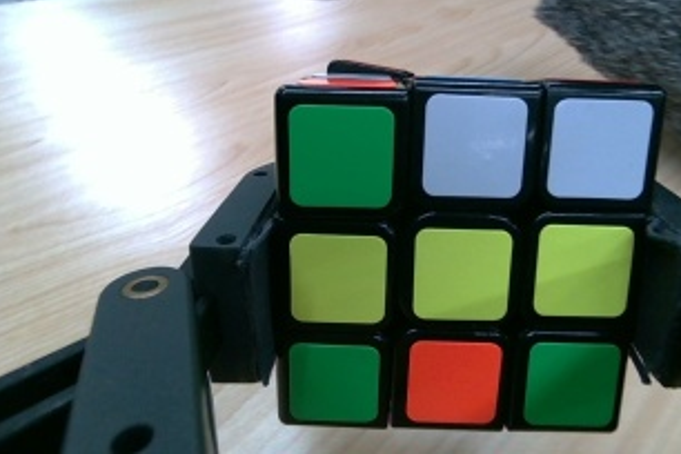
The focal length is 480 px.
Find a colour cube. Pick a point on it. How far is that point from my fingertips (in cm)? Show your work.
Where the fingertips would meet: pixel (435, 214), depth ≈ 11.2 cm
Colour cube: pixel (466, 183), depth ≈ 8.0 cm
Forward = object depth − fingertip depth = 8.0 − 11.2 = -3.2 cm
Right of the fingertips ≈ 0.2 cm
Down from the fingertips ≈ -0.7 cm
Straight-line distance = √(forward² + right² + down²) = √((-3.2)² + 0.2² + (-0.7)²) = 3.3 cm
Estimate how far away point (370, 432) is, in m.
0.141
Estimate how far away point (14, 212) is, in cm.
19.3
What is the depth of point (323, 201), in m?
0.081
